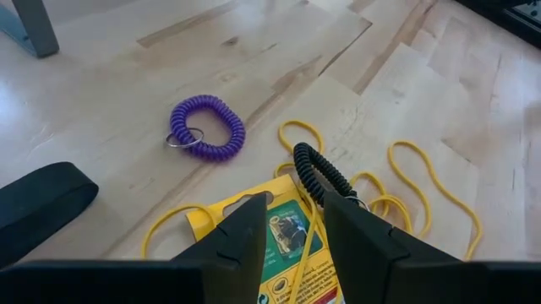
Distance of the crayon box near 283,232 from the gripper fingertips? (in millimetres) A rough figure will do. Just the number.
53
